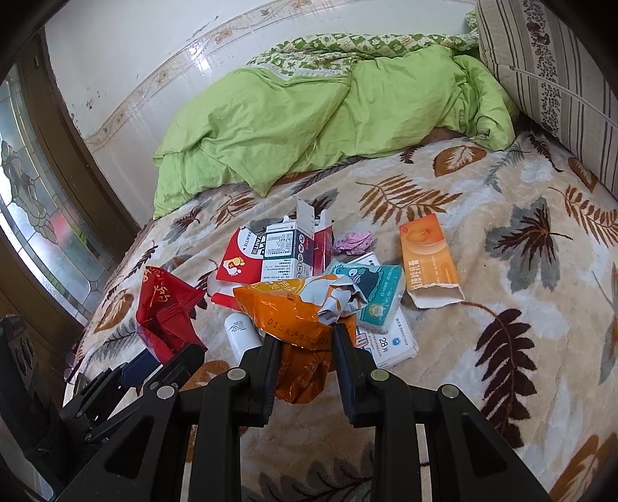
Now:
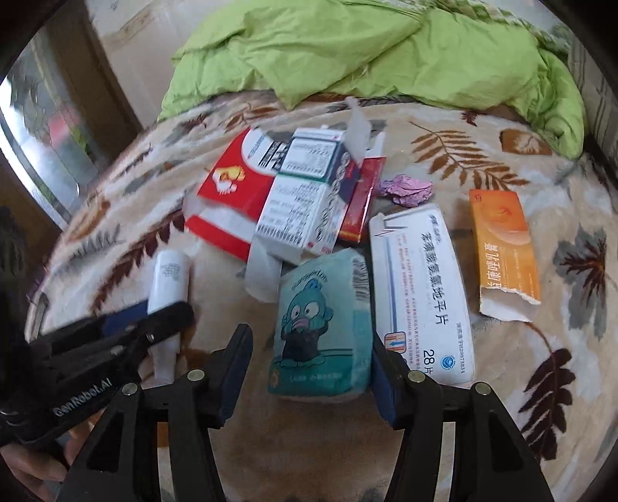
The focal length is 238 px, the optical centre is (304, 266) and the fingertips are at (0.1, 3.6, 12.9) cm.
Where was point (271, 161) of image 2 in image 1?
[259, 249]
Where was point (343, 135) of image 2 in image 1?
[296, 223]
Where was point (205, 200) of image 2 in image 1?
[222, 282]
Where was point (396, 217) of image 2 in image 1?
[347, 266]
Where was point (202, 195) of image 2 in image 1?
[219, 279]
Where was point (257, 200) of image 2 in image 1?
[256, 276]
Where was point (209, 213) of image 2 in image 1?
[226, 290]
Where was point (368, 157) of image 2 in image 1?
[317, 231]
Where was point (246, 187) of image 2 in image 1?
[247, 269]
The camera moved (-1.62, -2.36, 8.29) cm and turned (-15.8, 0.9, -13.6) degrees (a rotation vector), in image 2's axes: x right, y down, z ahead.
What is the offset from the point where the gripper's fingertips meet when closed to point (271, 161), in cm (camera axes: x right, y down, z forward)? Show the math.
Same point in image 1: (259, 249)
Lens distortion: small
With the camera's turn undone = (259, 249) rotated by (15.8, -0.9, 13.6) degrees = (266, 169)
Shift in y = 169 − 161 = 8 px, too small to triangulate
Estimated depth ≈ 15.3 cm
Right of the camera ≈ -2.3 cm
Down from the camera ≈ -7.3 cm
From the fingertips = (right, down, depth) − fingertips = (-2.3, -7.3, 15.3) − (0.1, 3.6, 12.9) = (-2.4, -10.9, 2.4) cm
Between the fingers? no
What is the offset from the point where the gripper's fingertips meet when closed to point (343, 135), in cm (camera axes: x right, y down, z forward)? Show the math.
Same point in image 1: (296, 223)
Lens distortion: too large to triangulate
Estimated depth ≈ 12.5 cm
Right of the camera ≈ 2.3 cm
Down from the camera ≈ -7.8 cm
From the fingertips = (right, down, depth) − fingertips = (2.3, -7.8, 12.5) − (0.1, 3.6, 12.9) = (2.2, -11.4, -0.4) cm
Between the fingers? no
